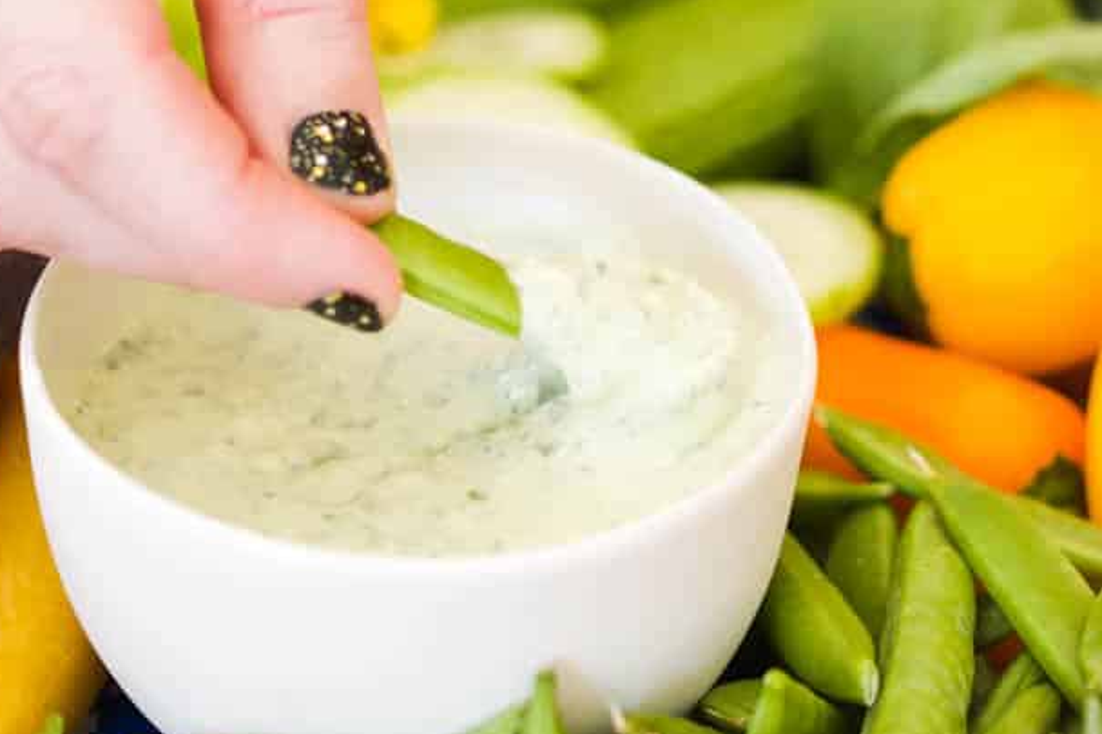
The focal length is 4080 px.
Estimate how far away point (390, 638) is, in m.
0.50
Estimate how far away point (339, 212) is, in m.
0.51
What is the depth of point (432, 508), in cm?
52.7
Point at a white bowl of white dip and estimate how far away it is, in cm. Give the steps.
Position in the image: (434, 470)
Endpoints: (62, 568), (812, 365)
Span in pixels = sqrt((812 - 62)**2 + (568 - 365)**2) = 777 px
True span ~ 10.1 cm
Distance from the camera = focal length * true span / span in pixels = 4080 * 10.1 / 777 = 53.0 cm
